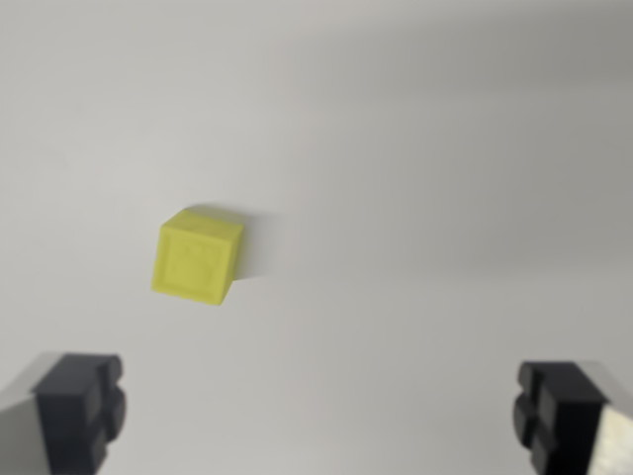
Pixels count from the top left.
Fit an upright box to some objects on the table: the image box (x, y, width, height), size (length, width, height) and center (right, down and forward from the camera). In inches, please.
- yellow cube: [152, 210, 91, 95]; [2.3, 2.2, 2.0]; [-3.6, 0.5, 16.0] in

